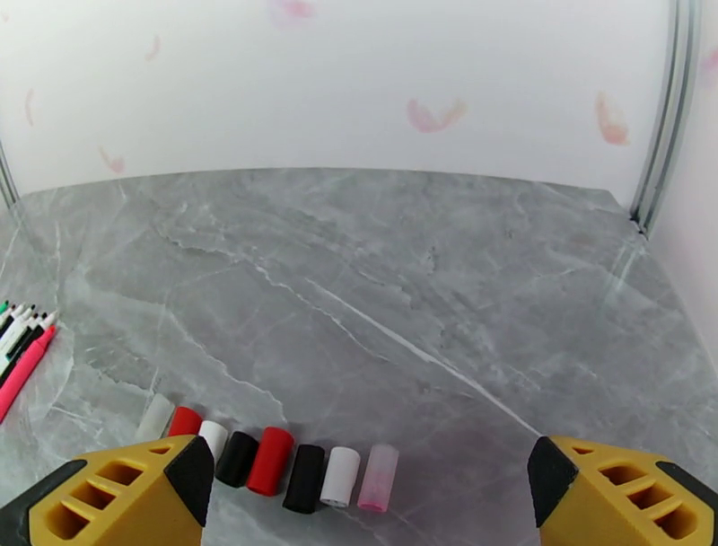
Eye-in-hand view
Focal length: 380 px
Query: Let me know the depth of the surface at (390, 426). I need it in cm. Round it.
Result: 21 centimetres
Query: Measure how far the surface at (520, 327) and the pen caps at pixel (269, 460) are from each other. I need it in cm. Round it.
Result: 19 centimetres
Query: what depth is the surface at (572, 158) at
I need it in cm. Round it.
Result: 40 centimetres
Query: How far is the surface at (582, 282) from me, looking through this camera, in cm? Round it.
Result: 30 centimetres
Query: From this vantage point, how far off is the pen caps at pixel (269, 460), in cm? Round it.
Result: 18 centimetres
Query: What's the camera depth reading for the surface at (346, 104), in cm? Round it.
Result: 40 centimetres
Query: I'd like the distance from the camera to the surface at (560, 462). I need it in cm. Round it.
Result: 7 centimetres
